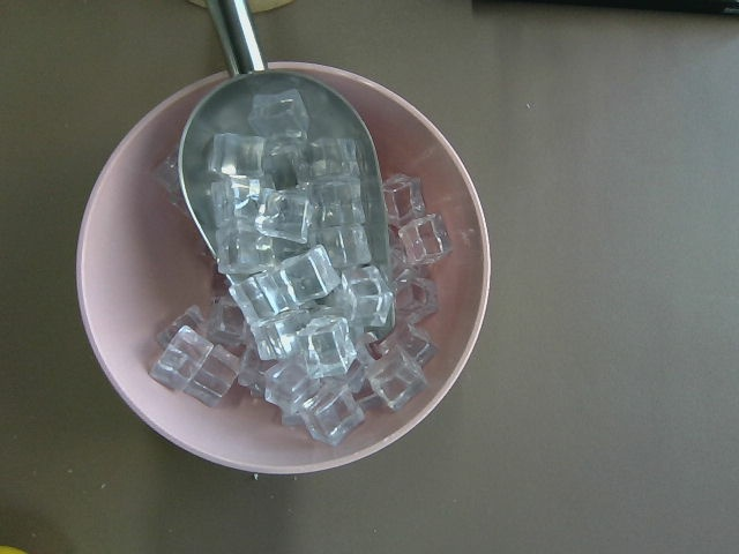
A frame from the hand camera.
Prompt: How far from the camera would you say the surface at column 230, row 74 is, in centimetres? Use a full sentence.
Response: The distance between the lens and the surface at column 230, row 74 is 24.8cm.

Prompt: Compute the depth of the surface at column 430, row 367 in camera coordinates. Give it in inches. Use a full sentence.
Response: The distance from the camera to the surface at column 430, row 367 is 11.1in.

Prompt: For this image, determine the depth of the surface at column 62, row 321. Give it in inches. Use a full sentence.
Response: The estimated depth of the surface at column 62, row 321 from the camera is 13.8in.

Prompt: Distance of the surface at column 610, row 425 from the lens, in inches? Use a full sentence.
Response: Looking through the camera, the surface at column 610, row 425 is about 13.7in away.

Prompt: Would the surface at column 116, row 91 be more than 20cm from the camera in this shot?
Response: Yes.

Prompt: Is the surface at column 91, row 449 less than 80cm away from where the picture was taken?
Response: Yes.

